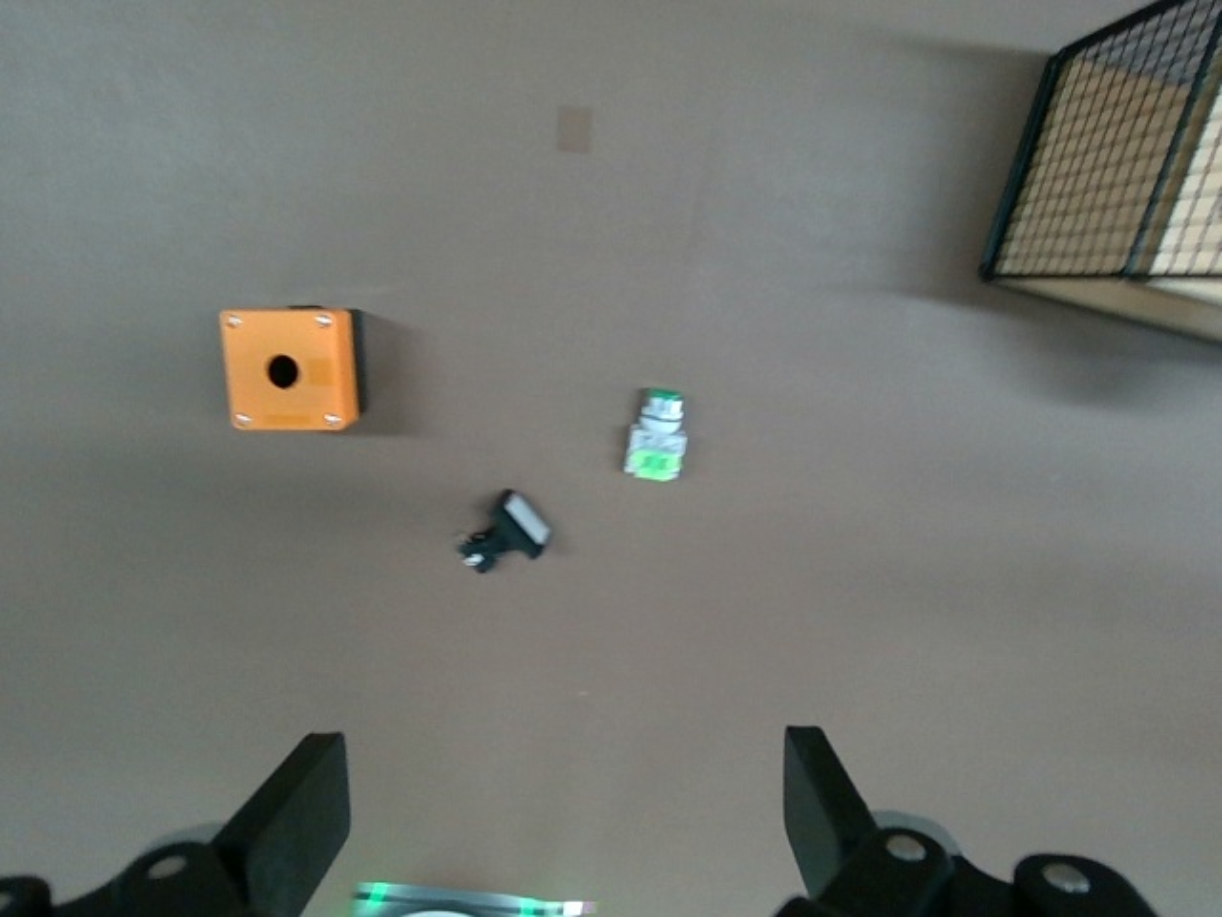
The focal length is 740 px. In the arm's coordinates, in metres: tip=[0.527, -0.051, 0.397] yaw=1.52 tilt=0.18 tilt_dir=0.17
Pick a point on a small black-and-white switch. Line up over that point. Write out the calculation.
Small black-and-white switch: pixel (508, 533)
Where the gripper would land: (580, 410)
Gap right in the image: about -0.055 m
Gap up in the image: about -0.083 m
Image right, in the arm's axes = (cos(yaw), sin(yaw)) = (cos(1.52), sin(1.52)) = (0.051, 0.999)
Image up, in the arm's axes = (-sin(yaw), cos(yaw)) = (-0.999, 0.051)
Move = gap right * image right + gap up * image up = -0.055 * (0.051, 0.999) + (-0.083) * (-0.999, 0.051) = (0.080, -0.059) m
Goal = tip + move = (0.527, -0.051) + (0.080, -0.059) = (0.607, -0.110) m
Length of the move = sqrt(0.080^2 + (-0.059)^2) = 0.099 m
Lined up before the move (within 0.02 m)? 0.099 >= 0.02, so no
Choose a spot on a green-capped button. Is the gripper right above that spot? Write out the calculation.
Green-capped button: pixel (657, 434)
Where the gripper would land: (580, 410)
Gap right in the image: about 0.056 m
Gap up in the image: about -0.014 m
Image right, in the arm's axes = (cos(yaw), sin(yaw)) = (cos(1.52), sin(1.52)) = (0.051, 0.999)
Image up, in the arm's axes = (-sin(yaw), cos(yaw)) = (-0.999, 0.051)
Move = gap right * image right + gap up * image up = 0.056 * (0.051, 0.999) + (-0.014) * (-0.999, 0.051) = (0.017, 0.055) m
Goal = tip + move = (0.527, -0.051) + (0.017, 0.055) = (0.544, 0.004) m
Length of the move = sqrt(0.017^2 + 0.055^2) = 0.058 m
Lined up (within 0.02 m)? 0.058 >= 0.02, so no
